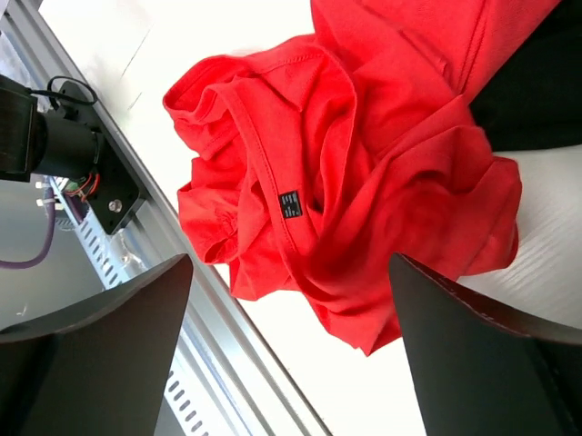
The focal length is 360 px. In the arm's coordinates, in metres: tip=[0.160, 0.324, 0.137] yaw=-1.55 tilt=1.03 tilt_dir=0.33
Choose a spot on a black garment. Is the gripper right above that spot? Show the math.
Black garment: at (528, 108)
Where the gripper would land: (338, 260)
Offset right in the picture ≈ 0.102 m
Offset up in the picture ≈ 0.087 m
Picture right, in the arm's axes = (cos(yaw), sin(yaw)) = (cos(-1.55), sin(-1.55)) = (0.021, -1.000)
Picture up, in the arm's axes = (-sin(yaw), cos(yaw)) = (1.000, 0.021)
Move = offset right * picture right + offset up * picture up = 0.102 * (0.021, -1.000) + 0.087 * (1.000, 0.021) = (0.089, -0.100) m
New position = tip + move = (0.160, 0.324) + (0.089, -0.100) = (0.249, 0.224) m
Length of the move = sqrt(0.089^2 + (-0.100)^2) = 0.134 m
Lined up (within 0.02 m)? 0.134 >= 0.02, so no
